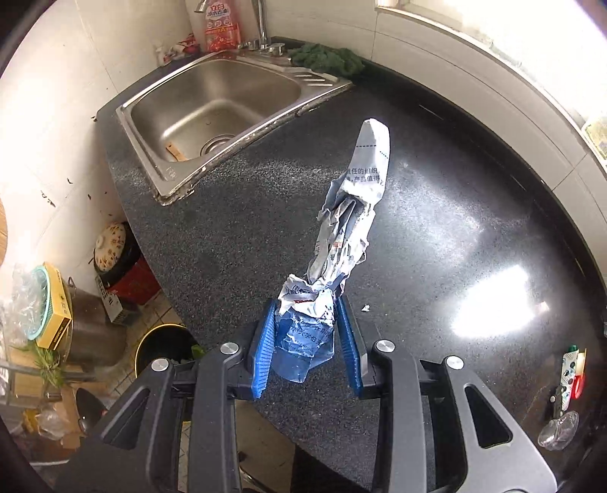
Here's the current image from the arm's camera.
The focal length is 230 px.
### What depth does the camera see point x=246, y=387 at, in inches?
About 2.4 inches.

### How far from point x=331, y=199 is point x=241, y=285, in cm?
About 14.5 centimetres.

